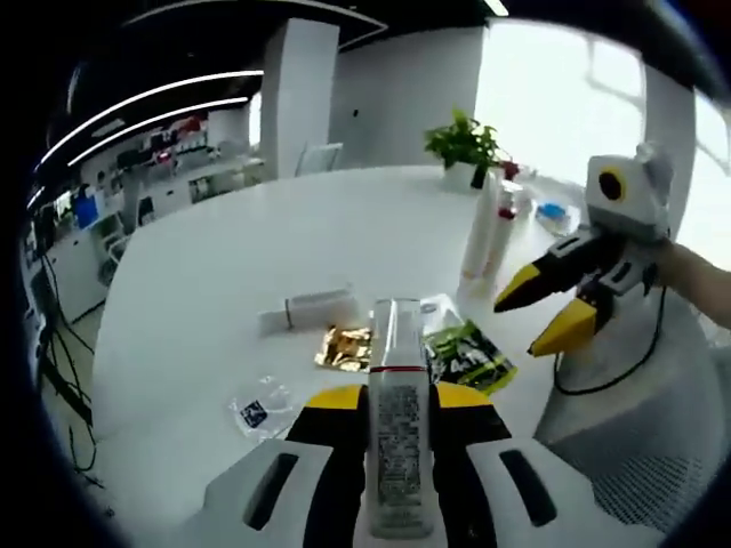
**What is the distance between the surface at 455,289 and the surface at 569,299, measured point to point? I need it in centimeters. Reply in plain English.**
My estimate is 23.6 centimetres.

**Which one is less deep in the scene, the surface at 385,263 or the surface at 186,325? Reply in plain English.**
The surface at 186,325, I think.

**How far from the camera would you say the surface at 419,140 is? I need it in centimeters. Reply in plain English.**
Close to 243.9 centimetres.

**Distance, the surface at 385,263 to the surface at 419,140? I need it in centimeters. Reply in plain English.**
It's about 260.0 centimetres.

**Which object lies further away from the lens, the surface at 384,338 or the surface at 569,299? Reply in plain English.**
The surface at 569,299 is further away.

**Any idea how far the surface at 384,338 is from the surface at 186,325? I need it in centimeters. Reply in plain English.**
approx 30.5 centimetres

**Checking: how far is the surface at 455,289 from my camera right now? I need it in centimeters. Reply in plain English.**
Approximately 36.2 centimetres.

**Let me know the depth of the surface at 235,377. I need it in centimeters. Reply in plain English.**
The depth is 20.1 centimetres.

